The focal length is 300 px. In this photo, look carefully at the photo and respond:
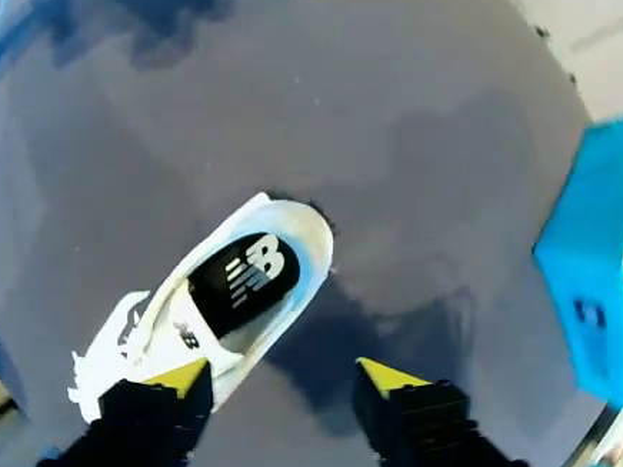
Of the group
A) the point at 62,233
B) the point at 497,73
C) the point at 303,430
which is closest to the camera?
the point at 62,233

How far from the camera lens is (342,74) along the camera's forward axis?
265 mm

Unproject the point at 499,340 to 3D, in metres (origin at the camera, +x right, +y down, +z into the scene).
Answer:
(0.236, 0.127, 0.303)

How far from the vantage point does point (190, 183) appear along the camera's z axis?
24.8 cm

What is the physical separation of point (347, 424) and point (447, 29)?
0.48m

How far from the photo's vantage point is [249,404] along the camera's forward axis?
0.26 m

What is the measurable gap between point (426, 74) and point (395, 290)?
23.2 centimetres

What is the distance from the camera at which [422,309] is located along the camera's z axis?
0.28 meters

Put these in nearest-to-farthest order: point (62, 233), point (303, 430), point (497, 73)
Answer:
point (62, 233) < point (303, 430) < point (497, 73)

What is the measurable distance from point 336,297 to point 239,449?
201mm

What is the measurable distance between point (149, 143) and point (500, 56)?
1.452 feet

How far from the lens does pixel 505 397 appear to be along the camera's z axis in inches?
12.28

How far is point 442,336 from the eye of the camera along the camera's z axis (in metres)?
0.29

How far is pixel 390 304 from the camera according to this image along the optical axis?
27.8 centimetres

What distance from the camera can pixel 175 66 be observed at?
24.1 centimetres

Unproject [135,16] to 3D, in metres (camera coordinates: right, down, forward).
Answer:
(-0.189, -0.252, 0.229)

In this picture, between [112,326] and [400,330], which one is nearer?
[112,326]

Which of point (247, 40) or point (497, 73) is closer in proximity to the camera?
point (247, 40)

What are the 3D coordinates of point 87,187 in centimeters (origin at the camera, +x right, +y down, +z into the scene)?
(-21.5, -4.8, 23.1)

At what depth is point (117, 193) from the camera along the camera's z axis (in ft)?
0.78

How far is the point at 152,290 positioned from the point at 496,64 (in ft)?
1.58

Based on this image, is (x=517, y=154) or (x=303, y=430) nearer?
(x=303, y=430)

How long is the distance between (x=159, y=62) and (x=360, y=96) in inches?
8.00
